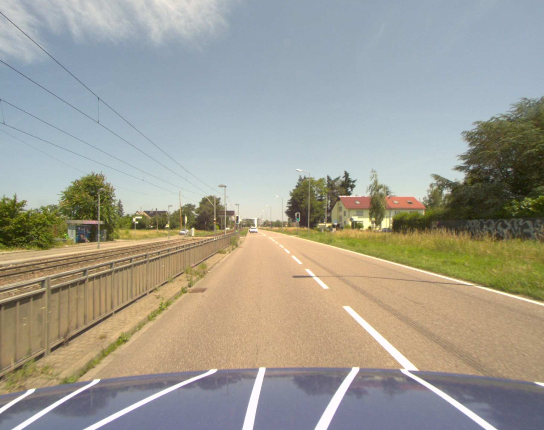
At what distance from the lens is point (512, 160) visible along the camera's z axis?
21.3 m

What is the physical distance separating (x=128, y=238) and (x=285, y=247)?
28653 millimetres

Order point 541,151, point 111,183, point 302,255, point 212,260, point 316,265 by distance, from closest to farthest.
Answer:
point 316,265 < point 212,260 < point 302,255 < point 541,151 < point 111,183

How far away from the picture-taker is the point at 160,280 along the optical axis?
263 inches

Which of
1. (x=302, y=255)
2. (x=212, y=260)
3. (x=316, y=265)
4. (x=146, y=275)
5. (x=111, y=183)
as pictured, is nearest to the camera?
(x=146, y=275)

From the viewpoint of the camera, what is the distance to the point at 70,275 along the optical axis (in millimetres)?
10303

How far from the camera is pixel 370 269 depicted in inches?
396

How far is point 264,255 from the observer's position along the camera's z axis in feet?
50.4

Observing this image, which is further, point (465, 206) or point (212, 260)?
point (465, 206)

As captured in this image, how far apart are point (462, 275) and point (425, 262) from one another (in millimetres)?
2679

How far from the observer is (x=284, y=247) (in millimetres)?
20711

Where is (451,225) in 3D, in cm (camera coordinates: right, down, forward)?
(1708, 110, 2697)

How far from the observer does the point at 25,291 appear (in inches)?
298

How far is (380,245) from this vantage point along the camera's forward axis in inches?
790

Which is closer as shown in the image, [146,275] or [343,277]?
[146,275]

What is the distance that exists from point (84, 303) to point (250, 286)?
451 centimetres

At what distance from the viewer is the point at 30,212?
2069 centimetres

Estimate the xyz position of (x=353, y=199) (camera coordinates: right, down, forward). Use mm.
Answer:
(22669, -4188, 77876)

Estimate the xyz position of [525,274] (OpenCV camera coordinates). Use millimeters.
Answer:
(6959, 1654, 7747)

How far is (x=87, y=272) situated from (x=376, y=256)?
1265 cm

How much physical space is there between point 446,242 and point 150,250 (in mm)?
19539

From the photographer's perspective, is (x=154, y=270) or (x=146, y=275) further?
(x=154, y=270)

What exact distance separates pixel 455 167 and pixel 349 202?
4760cm
